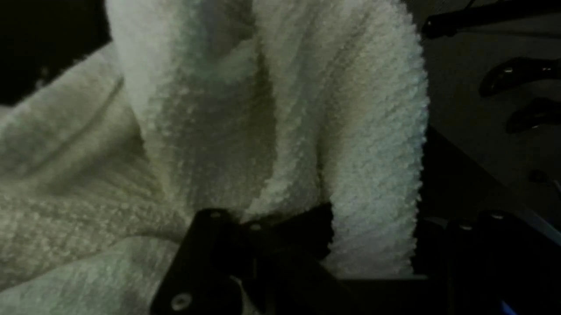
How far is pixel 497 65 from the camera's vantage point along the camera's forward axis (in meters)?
1.309
